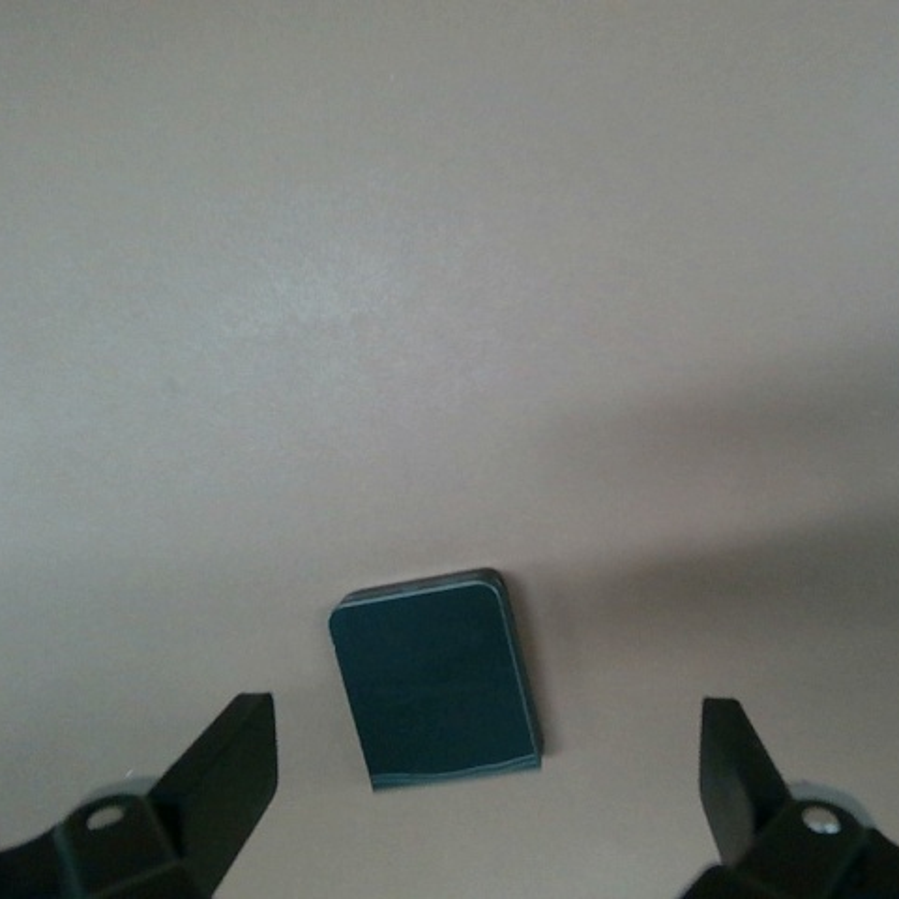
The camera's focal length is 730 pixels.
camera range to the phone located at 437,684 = 11.4 in.
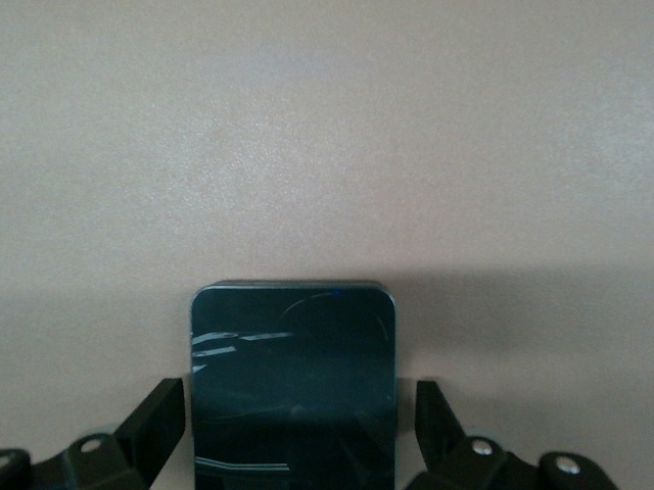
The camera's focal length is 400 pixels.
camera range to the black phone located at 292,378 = 5.5 in.
